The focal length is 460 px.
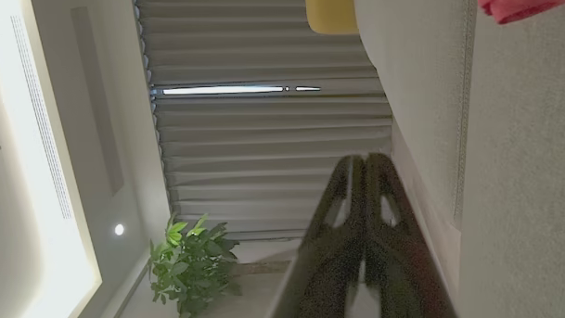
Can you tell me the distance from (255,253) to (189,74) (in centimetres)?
164.6

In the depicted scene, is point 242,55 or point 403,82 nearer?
point 403,82

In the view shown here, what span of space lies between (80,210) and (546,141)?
3.439m

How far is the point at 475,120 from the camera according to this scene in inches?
14.11

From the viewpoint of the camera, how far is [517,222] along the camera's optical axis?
0.262 m

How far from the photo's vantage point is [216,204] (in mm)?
4345

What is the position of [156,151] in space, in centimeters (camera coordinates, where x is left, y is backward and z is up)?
(105.5, -413.0, 7.1)

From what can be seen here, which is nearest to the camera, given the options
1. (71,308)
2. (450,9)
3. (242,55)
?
(450,9)

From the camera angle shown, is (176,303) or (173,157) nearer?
(176,303)

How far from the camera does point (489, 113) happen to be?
1.024 feet

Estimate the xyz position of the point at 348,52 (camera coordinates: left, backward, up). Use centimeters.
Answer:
(-53.1, -363.6, 86.7)

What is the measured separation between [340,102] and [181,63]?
4.350ft

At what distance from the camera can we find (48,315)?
3.143 m

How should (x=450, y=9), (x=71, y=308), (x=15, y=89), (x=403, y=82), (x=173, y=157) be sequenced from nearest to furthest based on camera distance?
(x=450, y=9)
(x=403, y=82)
(x=15, y=89)
(x=71, y=308)
(x=173, y=157)

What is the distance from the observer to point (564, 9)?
197mm

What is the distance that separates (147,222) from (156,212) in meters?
0.144

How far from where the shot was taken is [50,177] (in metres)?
3.239

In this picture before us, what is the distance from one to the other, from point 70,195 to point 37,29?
3.517 ft

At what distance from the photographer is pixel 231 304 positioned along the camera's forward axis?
369.7 centimetres

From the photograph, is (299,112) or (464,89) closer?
(464,89)

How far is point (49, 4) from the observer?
10.412 feet

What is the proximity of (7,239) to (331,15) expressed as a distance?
2.220m

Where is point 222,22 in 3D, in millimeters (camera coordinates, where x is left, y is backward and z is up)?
(467, -3673, 1078)
